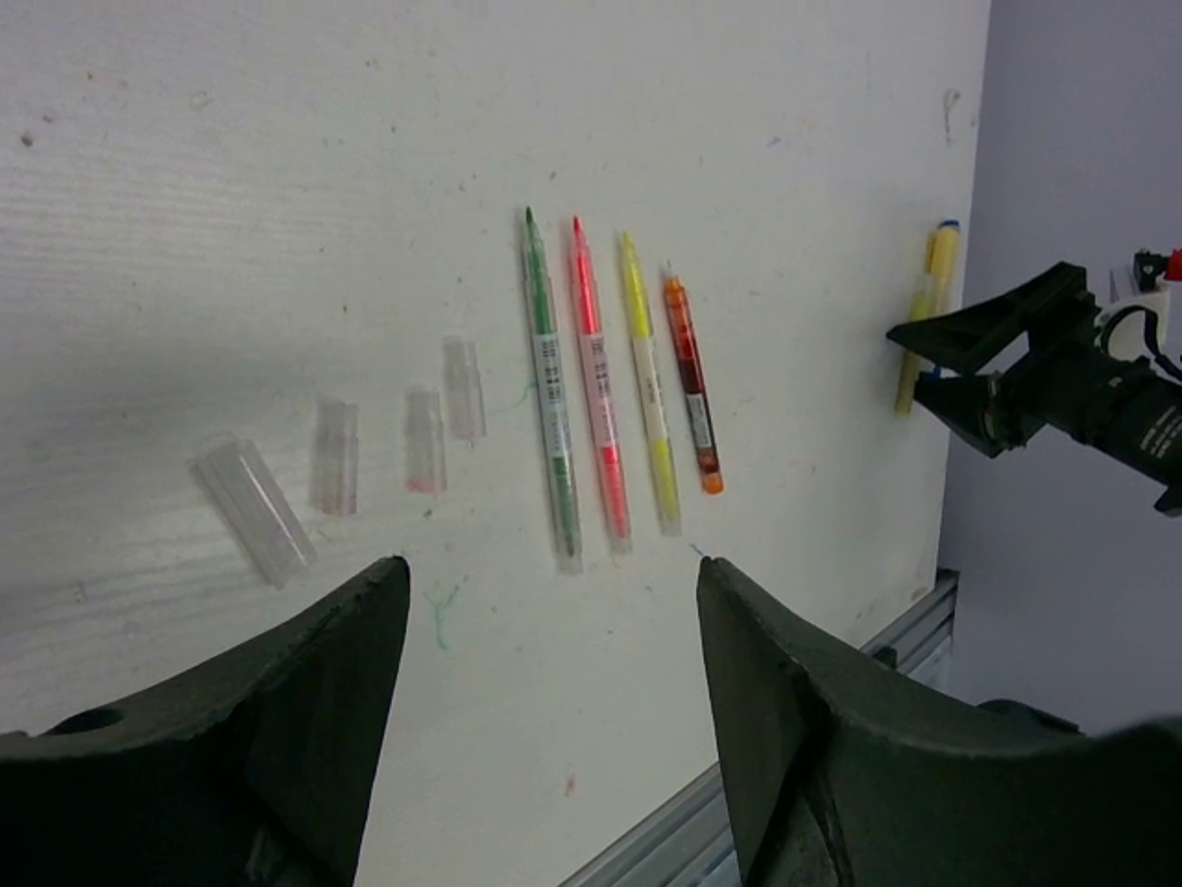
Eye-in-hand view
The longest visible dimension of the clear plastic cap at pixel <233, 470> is 4.6 cm.
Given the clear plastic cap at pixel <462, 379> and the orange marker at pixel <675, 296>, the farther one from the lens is the orange marker.
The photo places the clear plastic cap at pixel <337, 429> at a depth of 21.7 cm.
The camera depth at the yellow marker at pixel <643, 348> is 31.7 cm.
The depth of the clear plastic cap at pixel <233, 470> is 19.6 cm.
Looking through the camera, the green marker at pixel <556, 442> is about 28.0 cm away.
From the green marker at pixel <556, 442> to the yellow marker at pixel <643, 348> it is 6.6 cm.
